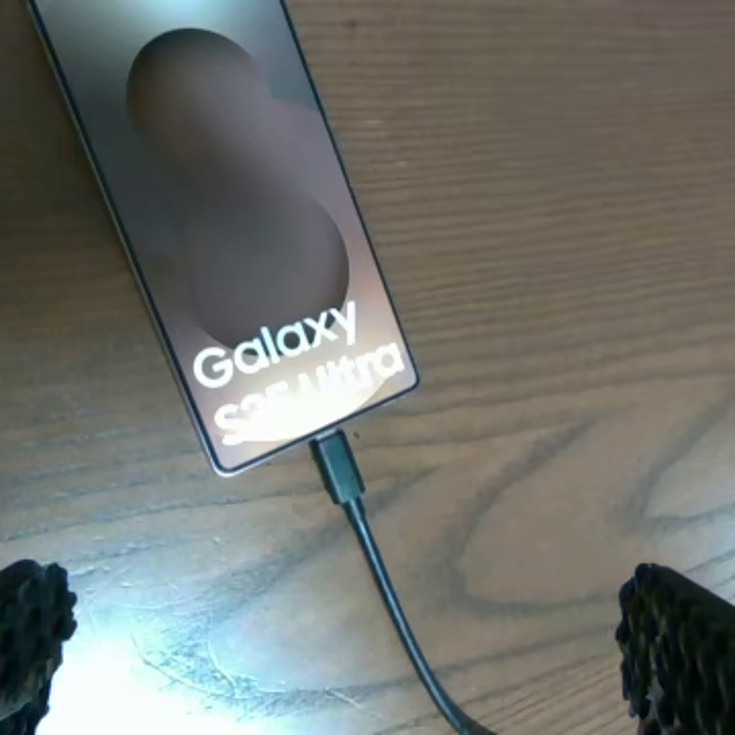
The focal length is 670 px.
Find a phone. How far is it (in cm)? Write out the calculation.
Position in the image: (184, 74)
Edge pixels: (123, 240), (338, 155)
Apparent size = √((338 − 123)² + (240 − 155)²) = 231 px
Physical size ≈ 7.6 cm
Distance = focal length × physical size / apparent size = 670 × 7.6 / 231 = 22.0 cm
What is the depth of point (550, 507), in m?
0.267
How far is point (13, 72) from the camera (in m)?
0.193
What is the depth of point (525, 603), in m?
0.260
